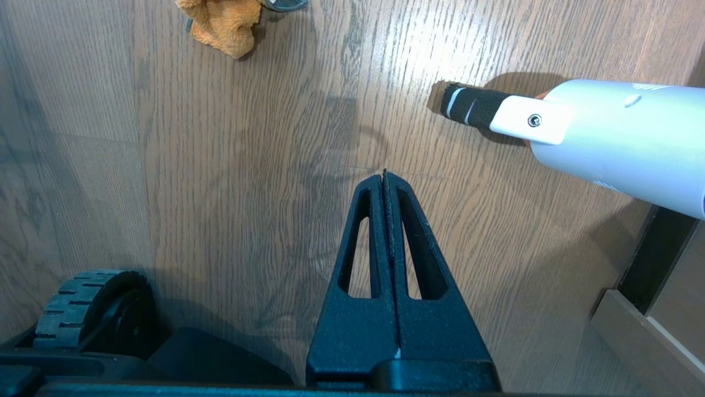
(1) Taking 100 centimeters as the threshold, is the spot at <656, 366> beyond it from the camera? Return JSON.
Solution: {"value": false}
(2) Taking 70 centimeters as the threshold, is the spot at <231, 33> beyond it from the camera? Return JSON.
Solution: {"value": false}
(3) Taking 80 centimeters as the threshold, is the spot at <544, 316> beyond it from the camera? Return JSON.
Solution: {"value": false}
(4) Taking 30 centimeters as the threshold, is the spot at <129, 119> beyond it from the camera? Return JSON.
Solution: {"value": true}
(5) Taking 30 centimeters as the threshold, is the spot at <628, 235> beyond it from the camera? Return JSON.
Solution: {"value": true}
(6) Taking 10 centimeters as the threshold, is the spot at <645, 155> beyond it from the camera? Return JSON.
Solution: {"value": true}
